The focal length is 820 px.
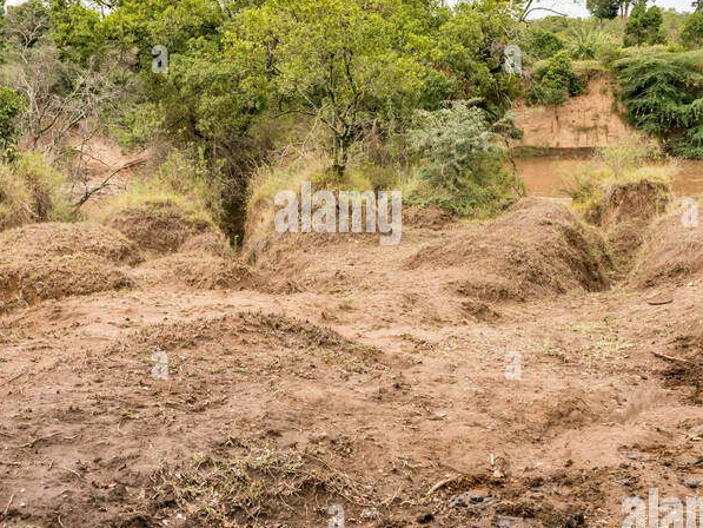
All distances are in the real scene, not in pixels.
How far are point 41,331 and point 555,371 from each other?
196 inches

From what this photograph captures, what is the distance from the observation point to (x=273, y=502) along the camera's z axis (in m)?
4.83

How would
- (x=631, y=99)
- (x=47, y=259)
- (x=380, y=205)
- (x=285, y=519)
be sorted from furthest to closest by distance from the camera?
1. (x=631, y=99)
2. (x=380, y=205)
3. (x=47, y=259)
4. (x=285, y=519)

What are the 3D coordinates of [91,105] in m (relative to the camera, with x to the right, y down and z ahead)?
(-5.62, -3.42, 17.61)

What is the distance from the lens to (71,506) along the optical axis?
14.8 feet

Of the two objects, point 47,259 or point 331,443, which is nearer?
point 331,443

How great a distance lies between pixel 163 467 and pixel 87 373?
1891 mm

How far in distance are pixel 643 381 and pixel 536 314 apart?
309 cm

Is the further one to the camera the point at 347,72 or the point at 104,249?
the point at 347,72

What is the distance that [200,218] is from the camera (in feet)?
46.5

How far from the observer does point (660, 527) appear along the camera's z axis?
4550 millimetres

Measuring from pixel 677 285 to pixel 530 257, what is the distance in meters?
2.01

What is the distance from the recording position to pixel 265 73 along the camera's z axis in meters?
16.2

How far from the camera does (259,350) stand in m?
7.57

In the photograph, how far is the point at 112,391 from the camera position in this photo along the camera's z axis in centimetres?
628

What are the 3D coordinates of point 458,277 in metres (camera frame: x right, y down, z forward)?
(1.44, 0.18, 11.14)

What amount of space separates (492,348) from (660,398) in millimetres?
1974

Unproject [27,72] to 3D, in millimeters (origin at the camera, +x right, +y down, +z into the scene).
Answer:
(-7198, -4247, 18103)

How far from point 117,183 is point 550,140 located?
678 inches

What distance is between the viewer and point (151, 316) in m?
8.52

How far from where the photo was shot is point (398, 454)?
576cm

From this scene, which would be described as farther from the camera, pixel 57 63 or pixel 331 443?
pixel 57 63

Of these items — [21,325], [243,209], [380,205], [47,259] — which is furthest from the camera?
[243,209]
